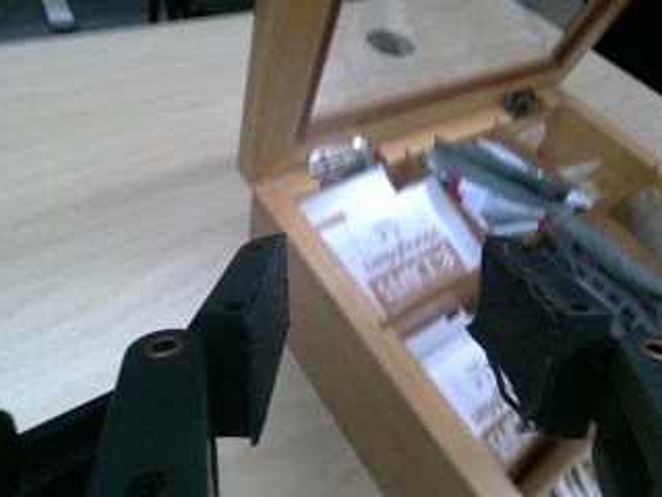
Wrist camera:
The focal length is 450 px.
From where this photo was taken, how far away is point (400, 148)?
22.3cm
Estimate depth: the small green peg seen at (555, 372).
Not visible
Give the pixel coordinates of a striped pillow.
No striped pillow visible
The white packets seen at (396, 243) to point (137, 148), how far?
19.6cm
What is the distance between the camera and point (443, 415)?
14.3cm
